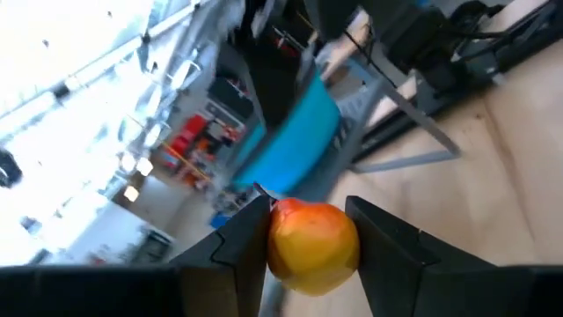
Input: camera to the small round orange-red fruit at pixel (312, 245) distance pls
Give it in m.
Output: 0.09 meters
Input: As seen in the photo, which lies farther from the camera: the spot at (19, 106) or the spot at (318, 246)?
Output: The spot at (19, 106)
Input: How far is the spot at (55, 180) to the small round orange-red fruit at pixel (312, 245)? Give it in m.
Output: 4.24 meters
